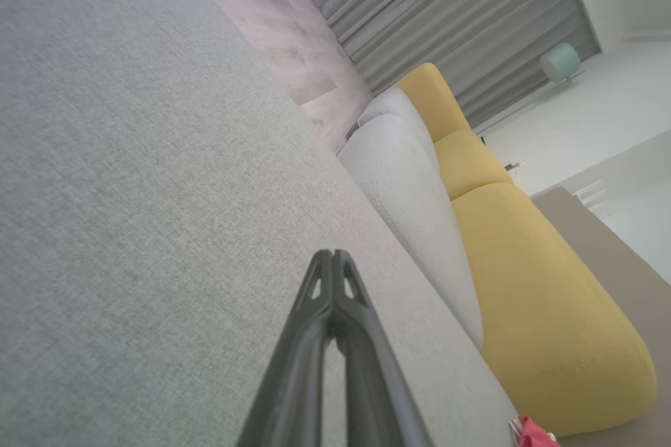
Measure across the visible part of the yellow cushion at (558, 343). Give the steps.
Actual size ≈ 110.1 cm
Edge pixels: (463, 195), (612, 426)
Apparent size = sqrt((612 - 463)^2 + (426 - 195)^2) = 275 px
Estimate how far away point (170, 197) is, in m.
0.161
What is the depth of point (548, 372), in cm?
72.0
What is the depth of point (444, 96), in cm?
251.1
